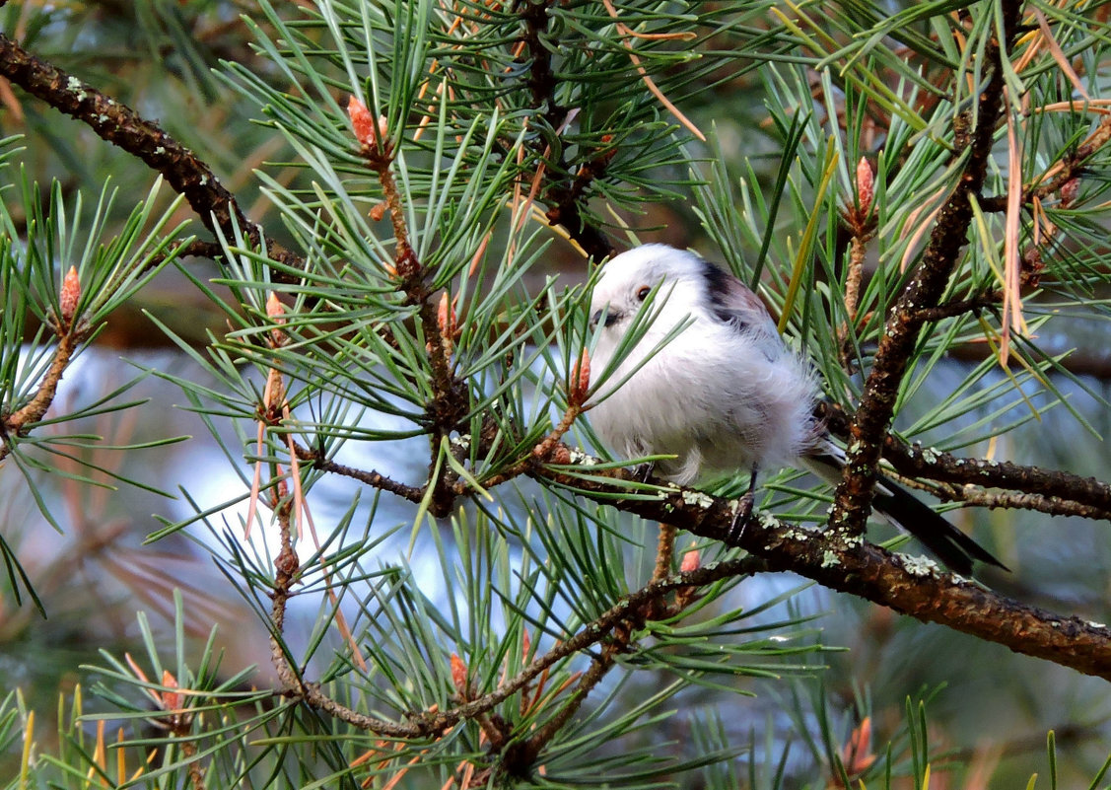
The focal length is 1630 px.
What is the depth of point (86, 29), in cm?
50.9
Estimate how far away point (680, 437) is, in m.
0.410
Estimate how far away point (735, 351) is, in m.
0.408
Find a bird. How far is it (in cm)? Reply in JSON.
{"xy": [721, 387], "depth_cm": 40.4}
